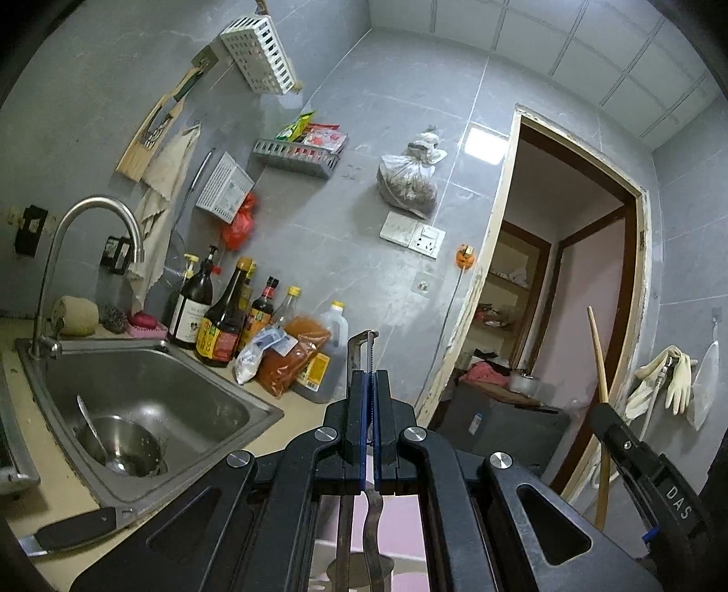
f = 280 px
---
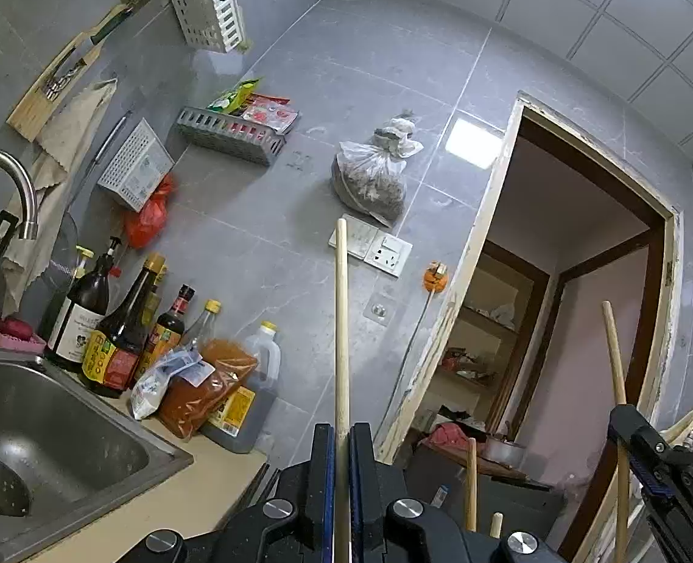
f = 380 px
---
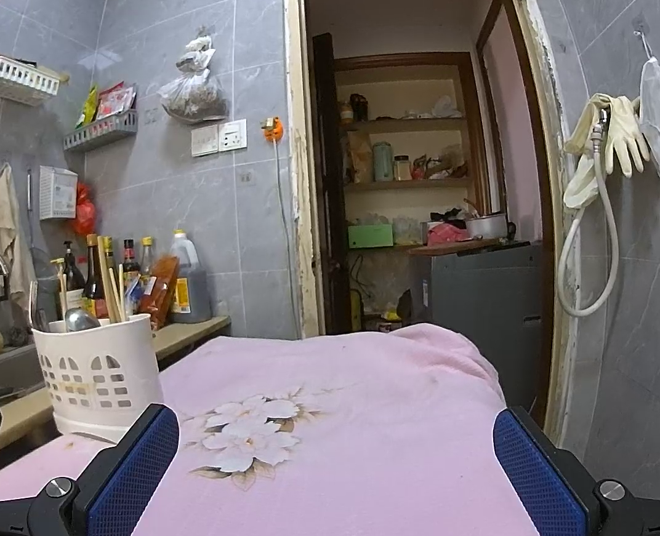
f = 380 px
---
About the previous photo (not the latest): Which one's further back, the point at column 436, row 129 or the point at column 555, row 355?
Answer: Probably the point at column 555, row 355.
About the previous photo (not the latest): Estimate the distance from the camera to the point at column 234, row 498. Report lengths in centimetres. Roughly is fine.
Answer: Roughly 42 cm from the viewpoint.
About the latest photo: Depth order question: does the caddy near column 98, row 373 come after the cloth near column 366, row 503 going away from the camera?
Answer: yes
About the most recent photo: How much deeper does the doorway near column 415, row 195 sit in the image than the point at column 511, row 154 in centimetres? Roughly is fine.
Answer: 53 cm more distance.
